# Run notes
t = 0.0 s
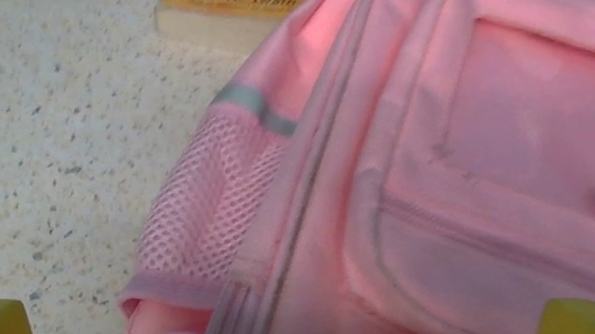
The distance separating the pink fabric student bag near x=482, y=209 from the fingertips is 9.2 centimeters.
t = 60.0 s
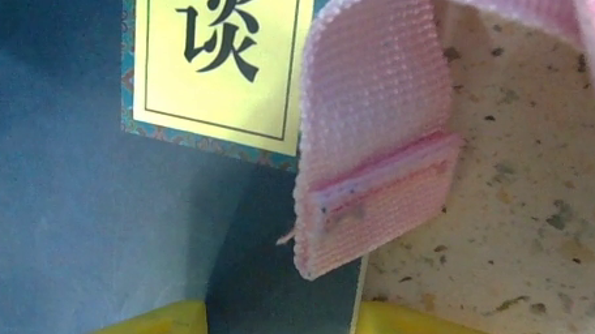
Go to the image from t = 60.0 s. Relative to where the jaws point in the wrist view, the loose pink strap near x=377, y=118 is 4.5 centimeters up.
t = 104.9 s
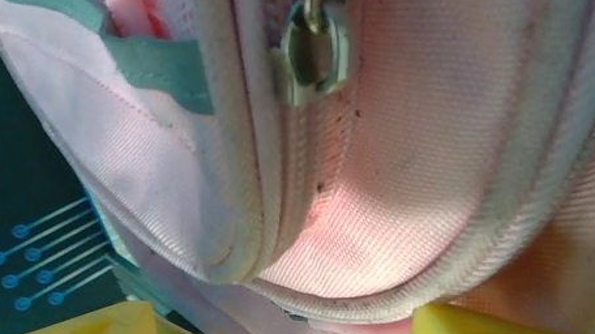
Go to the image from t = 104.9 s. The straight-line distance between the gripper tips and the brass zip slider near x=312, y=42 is 5.4 centimeters.
